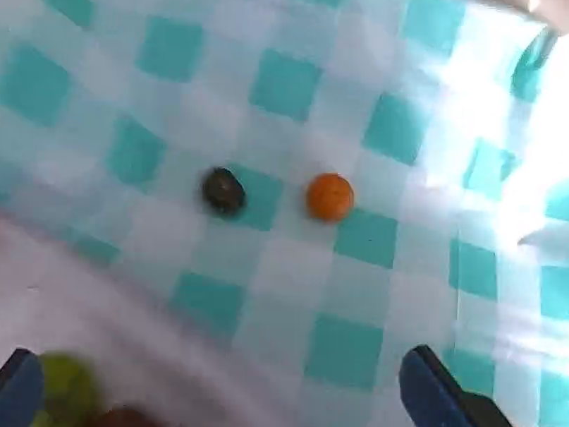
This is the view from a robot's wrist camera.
Once the image is turned upside down by a half-turn rotation, is the orange fruit seen at [329, 195] on the left or right of the dark round fruit seen at [223, 190]?
Answer:
Left.
Shifting my gaze from the orange fruit seen at [329, 195] to the dark round fruit seen at [223, 190] in this shot, do my eyes move right or left?
Answer:
Left.
